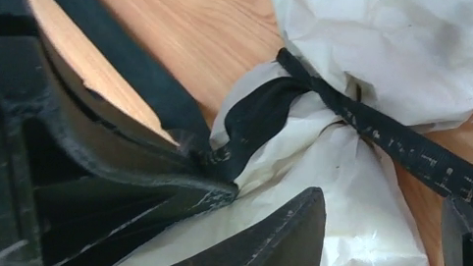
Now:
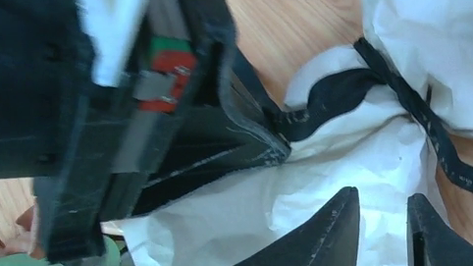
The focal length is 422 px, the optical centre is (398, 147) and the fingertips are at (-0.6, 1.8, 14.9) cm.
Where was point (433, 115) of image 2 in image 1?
[366, 118]
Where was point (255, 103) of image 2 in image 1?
[178, 149]
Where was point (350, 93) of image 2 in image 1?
[269, 114]
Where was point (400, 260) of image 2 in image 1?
out of view
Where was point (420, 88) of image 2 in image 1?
[345, 89]
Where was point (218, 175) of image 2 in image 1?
[157, 230]
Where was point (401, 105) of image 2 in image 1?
[333, 112]
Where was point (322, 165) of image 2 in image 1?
[265, 194]
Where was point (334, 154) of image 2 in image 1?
[277, 180]
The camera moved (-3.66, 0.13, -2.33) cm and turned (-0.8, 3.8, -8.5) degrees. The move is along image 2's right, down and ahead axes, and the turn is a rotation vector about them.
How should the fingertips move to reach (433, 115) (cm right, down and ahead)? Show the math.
Match in image 1: (366, 118)
Lens distortion: small
With the camera's turn undone = (366, 118) rotated by (0.8, -3.8, 8.5) degrees = (343, 105)
Disparity in x = 343 − 433 = -90 px
Pixels from centre = 343 − 398 = -55 px
Depth = (focal length × move right − pixels from centre × move ahead) / disparity = (422 × (-3.66) − (-55) × (-2.33)) / (-90) = (-1544.52 − 128.15) / (-90) = -1672.67 / (-90) = 18.6 cm
Right of the camera = (x − centre x) × depth / focal length = (433 − 398) × 18.6 / 422 = 1.5 cm
Down from the camera = (y − centre y) × depth / focal length = (115 − 147) × 18.6 / 422 = -1.4 cm
Offset = (right, down, depth) − fingertips = (1.5, -1.4, 18.6) − (-0.6, 1.8, 14.9) = (2.1, -3.2, 3.7) cm
Between the fingers? no
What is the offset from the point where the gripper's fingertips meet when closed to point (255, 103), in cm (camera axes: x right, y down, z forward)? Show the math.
Match in image 1: (178, 149)
Lens distortion: small
With the camera's turn undone = (178, 149) rotated by (0.8, -3.8, 8.5) degrees = (144, 107)
Disparity in x = 144 − 255 = -111 px
Pixels from centre = 144 − 398 = -254 px
Depth = (focal length × move right − pixels from centre × move ahead) / disparity = (422 × (-3.66) − (-254) × (-2.33)) / (-111) = (-1544.52 − 591.82) / (-111) = -2136.34 / (-111) = 19.2 cm
Right of the camera = (x − centre x) × depth / focal length = (255 − 398) × 19.2 / 422 = -6.5 cm
Down from the camera = (y − centre y) × depth / focal length = (103 − 147) × 19.2 / 422 = -2.0 cm
Offset = (right, down, depth) − fingertips = (-6.5, -2.0, 19.2) − (-0.6, 1.8, 14.9) = (-5.9, -3.8, 4.3) cm
Between the fingers? no
